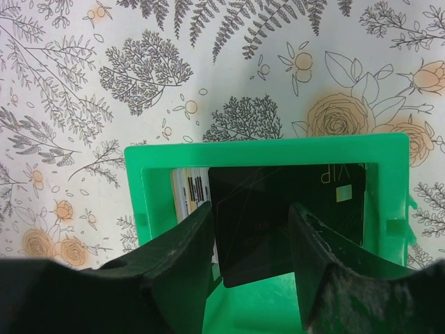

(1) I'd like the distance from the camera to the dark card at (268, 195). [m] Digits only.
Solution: 0.146
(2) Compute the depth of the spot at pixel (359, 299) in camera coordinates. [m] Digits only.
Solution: 0.047
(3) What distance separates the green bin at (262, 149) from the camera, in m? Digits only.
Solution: 0.122
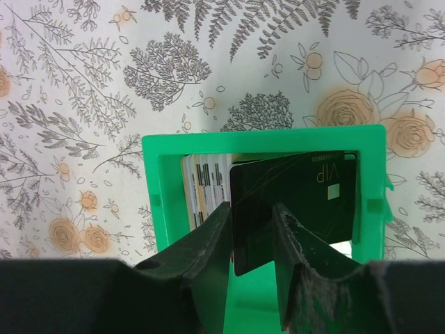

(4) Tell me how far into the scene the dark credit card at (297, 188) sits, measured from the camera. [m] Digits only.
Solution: 0.152
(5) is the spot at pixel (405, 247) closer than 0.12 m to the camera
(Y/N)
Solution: N
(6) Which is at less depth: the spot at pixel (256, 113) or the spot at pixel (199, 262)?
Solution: spot at pixel (199, 262)
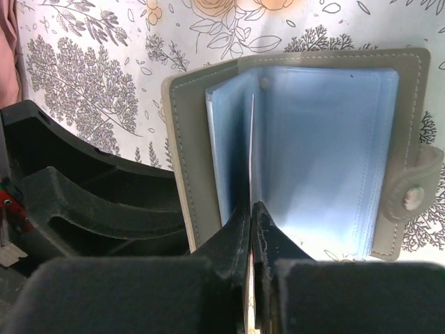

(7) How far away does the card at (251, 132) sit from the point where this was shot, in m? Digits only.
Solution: 0.154
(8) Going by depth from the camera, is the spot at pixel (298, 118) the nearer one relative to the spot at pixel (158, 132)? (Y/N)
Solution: Y
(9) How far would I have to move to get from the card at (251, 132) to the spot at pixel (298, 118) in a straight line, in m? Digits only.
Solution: 0.026
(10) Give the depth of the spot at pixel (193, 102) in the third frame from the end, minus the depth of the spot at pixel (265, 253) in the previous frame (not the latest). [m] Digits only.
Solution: 0.063
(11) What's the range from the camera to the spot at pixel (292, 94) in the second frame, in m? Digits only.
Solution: 0.205
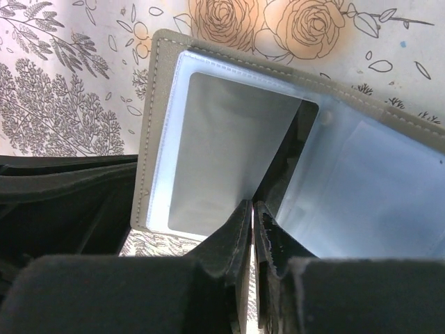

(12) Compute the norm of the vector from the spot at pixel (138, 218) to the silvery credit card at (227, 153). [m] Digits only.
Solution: 0.061
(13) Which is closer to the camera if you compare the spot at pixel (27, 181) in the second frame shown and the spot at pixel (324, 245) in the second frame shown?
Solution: spot at pixel (324, 245) in the second frame shown
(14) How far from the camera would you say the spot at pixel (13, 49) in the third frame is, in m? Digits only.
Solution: 0.313
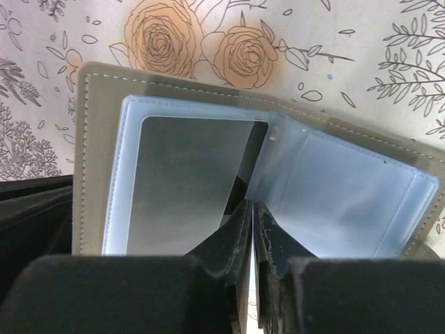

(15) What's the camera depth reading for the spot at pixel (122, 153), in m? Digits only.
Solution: 0.104
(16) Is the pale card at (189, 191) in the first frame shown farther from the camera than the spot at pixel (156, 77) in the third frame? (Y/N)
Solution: N
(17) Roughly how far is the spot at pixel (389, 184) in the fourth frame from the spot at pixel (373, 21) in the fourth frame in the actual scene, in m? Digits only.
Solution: 0.065
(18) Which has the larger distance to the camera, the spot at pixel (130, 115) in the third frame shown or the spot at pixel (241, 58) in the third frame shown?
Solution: spot at pixel (130, 115) in the third frame shown
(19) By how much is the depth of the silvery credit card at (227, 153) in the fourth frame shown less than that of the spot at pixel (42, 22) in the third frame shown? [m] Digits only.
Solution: 0.138
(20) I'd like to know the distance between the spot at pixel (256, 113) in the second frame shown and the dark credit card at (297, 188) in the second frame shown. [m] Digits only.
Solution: 0.083
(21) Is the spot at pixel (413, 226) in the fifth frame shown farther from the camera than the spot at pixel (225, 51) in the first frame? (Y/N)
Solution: N
